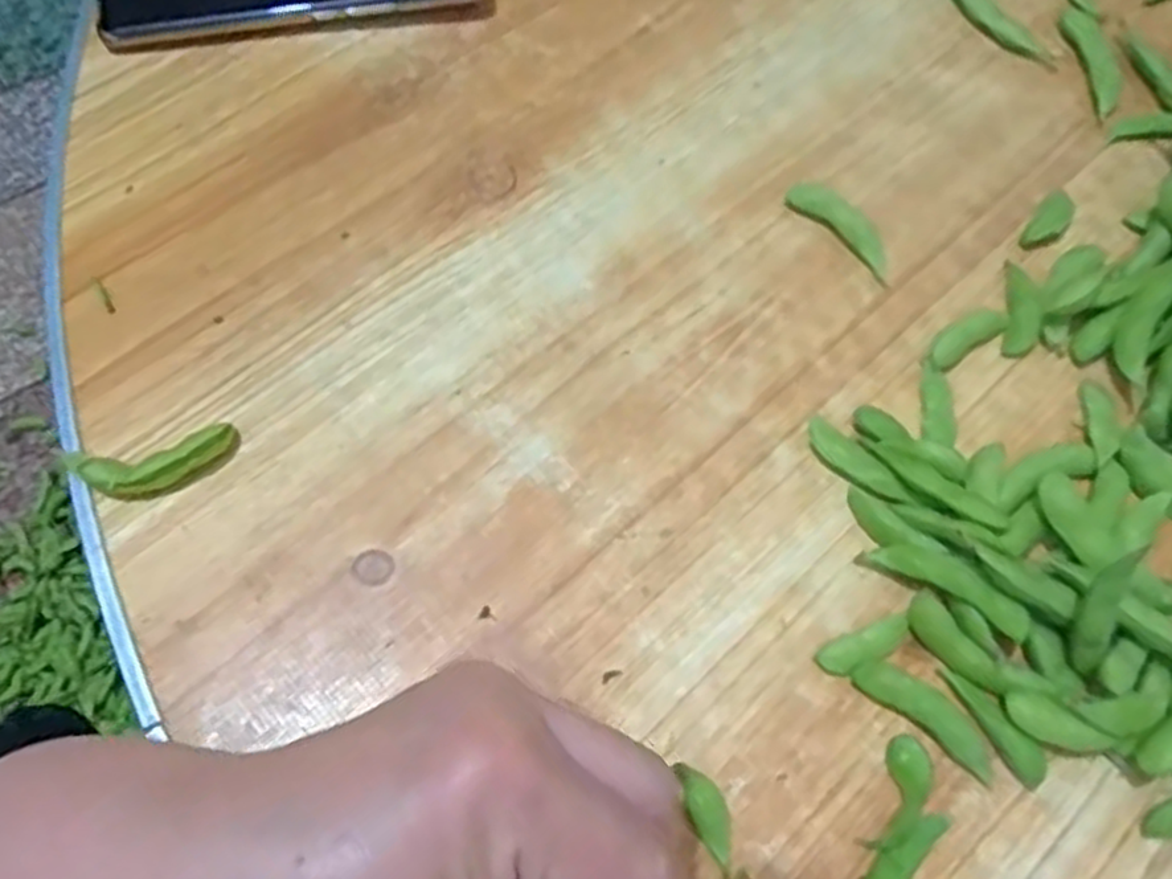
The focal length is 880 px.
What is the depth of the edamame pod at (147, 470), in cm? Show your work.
Edge pixels: (69, 471), (239, 437)
Real span: about 5.8 cm
Apparent span = sqrt((239 - 69)^2 + (471 - 437)^2) = 173 px
Distance from the camera = focal length * real span / apparent span = 880 * 5.8 / 173 = 29.5 cm
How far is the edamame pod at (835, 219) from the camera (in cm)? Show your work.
Edge pixels: (789, 188), (886, 267)
Real span: about 5.0 cm
Apparent span = sqrt((886 - 789)^2 + (267 - 188)^2) = 125 px
Distance from the camera = focal length * real span / apparent span = 880 * 5.0 / 125 = 35.2 cm
